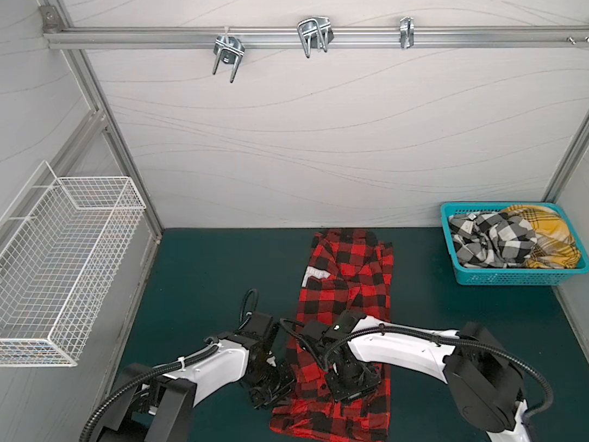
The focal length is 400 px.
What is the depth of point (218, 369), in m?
0.595
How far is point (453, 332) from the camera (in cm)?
56.4
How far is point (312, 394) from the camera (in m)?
0.889
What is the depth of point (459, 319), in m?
1.067
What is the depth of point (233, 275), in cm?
111.1
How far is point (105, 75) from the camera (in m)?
0.903
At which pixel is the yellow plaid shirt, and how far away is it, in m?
(555, 246), 1.052 m
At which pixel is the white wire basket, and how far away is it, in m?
(34, 292), 0.698 m
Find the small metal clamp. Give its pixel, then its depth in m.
(406, 38), 0.801 m
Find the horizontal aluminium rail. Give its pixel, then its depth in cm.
(225, 41), 79.8 cm
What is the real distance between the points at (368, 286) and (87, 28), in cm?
85.3
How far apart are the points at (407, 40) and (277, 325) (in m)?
0.632
